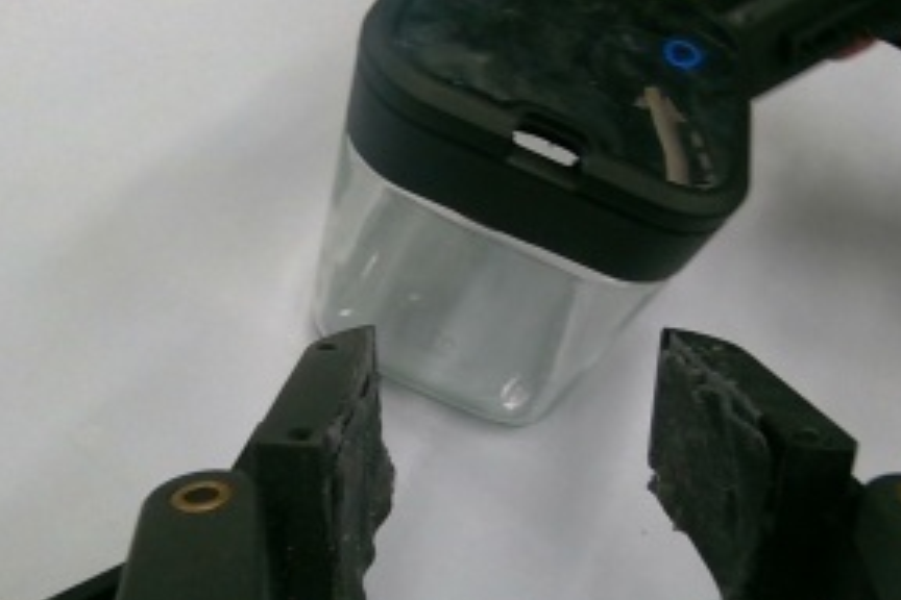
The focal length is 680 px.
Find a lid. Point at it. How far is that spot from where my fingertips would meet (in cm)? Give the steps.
Where the fingertips would meet: pixel (511, 384), depth: about 11.2 cm
Lid: pixel (549, 114), depth: about 11.5 cm
Forward = object depth - fingertip depth = 11.5 - 11.2 = 0.3 cm
Right of the fingertips: about 0.7 cm
Down from the fingertips: about -4.6 cm
Distance = sqrt(forward^2 + right^2 + down^2) = sqrt(0.3^2 + 0.7^2 + (-4.6)^2) = 4.7 cm
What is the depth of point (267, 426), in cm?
7.7
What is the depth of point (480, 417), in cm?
17.8
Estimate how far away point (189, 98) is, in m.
0.214
